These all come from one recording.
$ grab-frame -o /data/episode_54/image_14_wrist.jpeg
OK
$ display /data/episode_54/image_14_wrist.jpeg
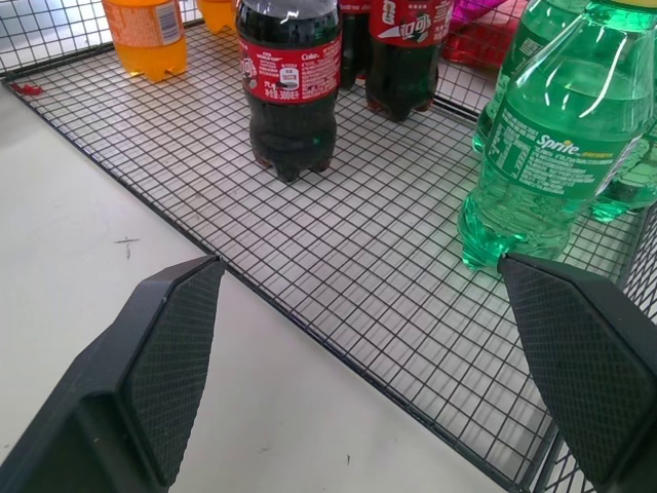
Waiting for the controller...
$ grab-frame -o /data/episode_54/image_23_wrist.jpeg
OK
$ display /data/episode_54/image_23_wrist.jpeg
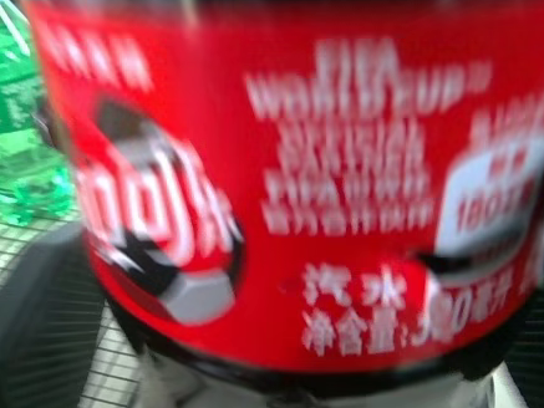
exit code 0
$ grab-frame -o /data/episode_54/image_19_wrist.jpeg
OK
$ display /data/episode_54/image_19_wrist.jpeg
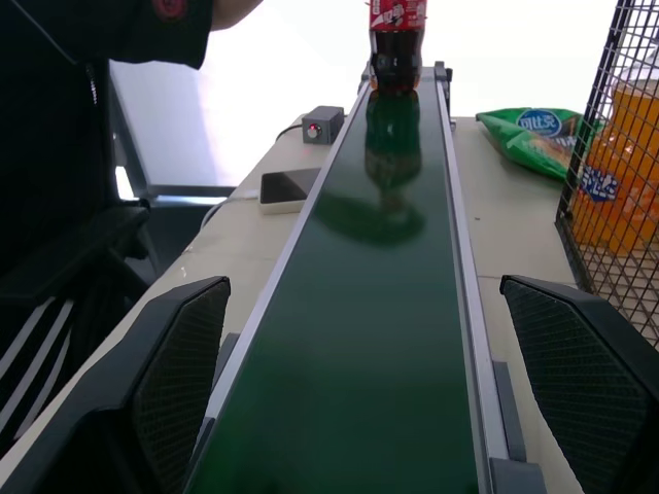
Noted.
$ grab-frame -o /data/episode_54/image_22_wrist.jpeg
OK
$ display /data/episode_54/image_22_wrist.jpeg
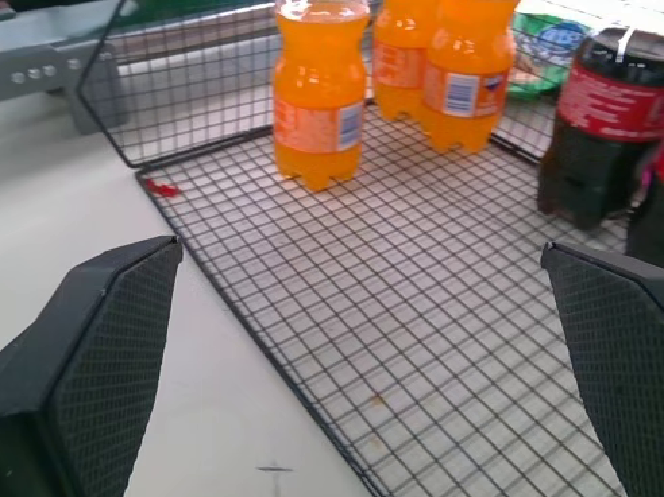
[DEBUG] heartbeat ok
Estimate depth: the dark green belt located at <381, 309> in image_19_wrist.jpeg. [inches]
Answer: 7.0in
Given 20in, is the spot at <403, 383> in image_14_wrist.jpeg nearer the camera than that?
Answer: Yes
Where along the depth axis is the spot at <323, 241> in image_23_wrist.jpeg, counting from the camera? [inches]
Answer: 1.9in
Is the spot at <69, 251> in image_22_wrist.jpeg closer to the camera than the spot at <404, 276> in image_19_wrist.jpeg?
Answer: No
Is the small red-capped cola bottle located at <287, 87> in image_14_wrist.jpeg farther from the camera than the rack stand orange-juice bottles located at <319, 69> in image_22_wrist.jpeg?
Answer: No
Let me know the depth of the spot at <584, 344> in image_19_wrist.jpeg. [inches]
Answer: 2.8in
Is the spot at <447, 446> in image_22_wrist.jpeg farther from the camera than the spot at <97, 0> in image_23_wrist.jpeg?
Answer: Yes
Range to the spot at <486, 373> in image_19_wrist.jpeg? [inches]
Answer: 5.7in
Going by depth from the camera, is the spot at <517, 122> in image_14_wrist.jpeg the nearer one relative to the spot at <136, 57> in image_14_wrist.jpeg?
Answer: Yes
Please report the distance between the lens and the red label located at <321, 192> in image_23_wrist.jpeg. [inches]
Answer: 1.7in
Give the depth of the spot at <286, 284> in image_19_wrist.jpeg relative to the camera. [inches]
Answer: 7.8in
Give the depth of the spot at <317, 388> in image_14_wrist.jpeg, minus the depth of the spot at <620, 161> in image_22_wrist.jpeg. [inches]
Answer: -4.3in
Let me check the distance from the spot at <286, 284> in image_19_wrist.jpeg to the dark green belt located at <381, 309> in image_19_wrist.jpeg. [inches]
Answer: 1.9in
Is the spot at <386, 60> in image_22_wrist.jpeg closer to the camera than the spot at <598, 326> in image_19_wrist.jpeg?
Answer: No
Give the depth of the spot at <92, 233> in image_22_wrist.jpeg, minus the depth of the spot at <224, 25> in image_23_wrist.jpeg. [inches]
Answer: 11.9in
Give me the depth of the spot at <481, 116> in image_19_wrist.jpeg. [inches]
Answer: 21.6in
